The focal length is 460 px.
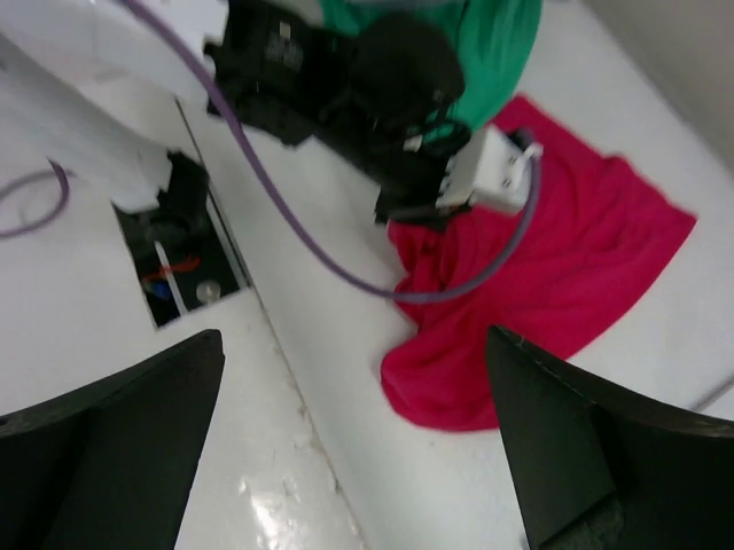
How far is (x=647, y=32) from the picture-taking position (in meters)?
0.718

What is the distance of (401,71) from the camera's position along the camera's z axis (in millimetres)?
277

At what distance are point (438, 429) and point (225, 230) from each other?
14.49 inches

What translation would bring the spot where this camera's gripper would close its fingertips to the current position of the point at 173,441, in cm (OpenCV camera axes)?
(-4.3, 2.1, -3.8)

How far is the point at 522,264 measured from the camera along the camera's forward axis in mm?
594

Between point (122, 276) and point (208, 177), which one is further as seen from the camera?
point (122, 276)

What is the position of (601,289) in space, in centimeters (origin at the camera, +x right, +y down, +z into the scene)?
(30.2, 1.4, 58.5)

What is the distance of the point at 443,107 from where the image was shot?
0.968 feet

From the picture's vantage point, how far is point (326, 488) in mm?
504

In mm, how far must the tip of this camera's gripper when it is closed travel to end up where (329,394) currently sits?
410

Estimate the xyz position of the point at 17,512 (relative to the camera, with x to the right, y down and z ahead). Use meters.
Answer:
(-0.050, 0.033, 0.064)

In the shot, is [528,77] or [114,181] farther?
[528,77]

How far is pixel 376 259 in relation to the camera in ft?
1.961

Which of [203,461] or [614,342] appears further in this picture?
[614,342]

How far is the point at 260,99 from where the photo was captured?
0.292 metres

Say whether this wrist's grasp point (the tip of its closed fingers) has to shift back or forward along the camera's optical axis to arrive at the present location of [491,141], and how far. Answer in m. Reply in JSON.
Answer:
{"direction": "forward", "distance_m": 0.174}

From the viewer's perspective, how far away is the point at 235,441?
515 mm

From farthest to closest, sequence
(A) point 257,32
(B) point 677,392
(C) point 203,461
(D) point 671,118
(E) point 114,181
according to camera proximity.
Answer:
(D) point 671,118
(B) point 677,392
(C) point 203,461
(E) point 114,181
(A) point 257,32

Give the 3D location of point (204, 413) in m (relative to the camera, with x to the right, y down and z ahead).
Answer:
(-0.048, 0.039, 0.132)

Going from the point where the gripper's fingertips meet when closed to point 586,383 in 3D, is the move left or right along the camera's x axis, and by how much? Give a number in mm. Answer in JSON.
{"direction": "right", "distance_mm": 50}

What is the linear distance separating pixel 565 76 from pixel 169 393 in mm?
791

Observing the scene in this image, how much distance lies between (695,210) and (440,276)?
407 mm

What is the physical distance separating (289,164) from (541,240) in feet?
1.192

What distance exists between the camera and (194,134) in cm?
64.6

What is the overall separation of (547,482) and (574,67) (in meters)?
0.793

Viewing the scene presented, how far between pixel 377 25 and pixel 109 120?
26.6 centimetres

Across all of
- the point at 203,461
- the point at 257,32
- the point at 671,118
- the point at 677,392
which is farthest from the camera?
the point at 671,118
